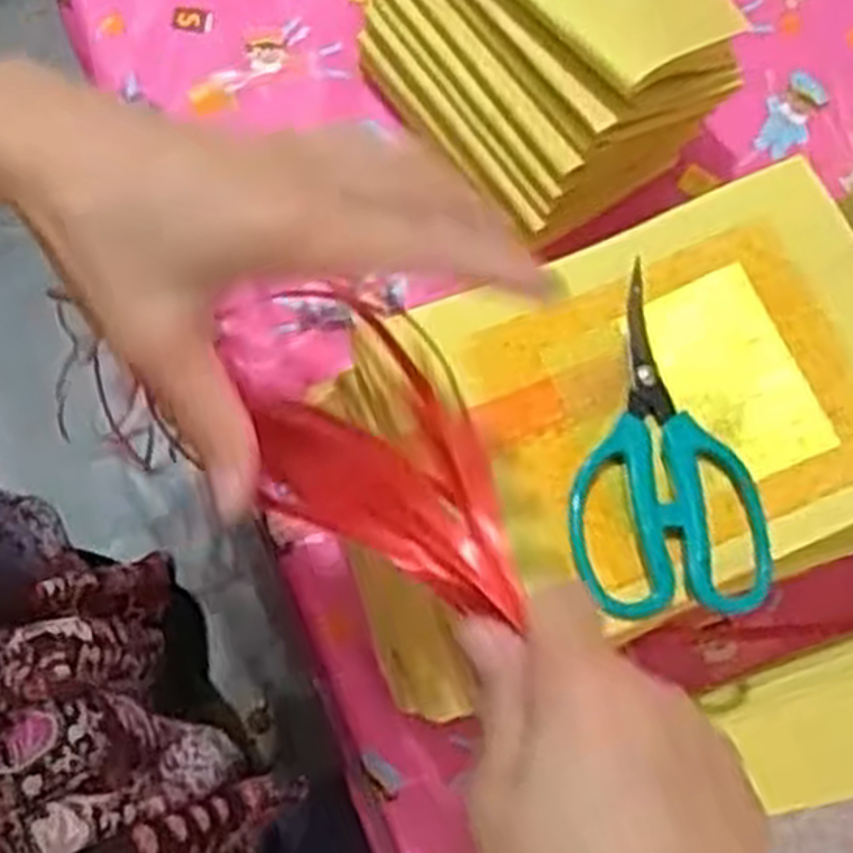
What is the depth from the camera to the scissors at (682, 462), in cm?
51.2
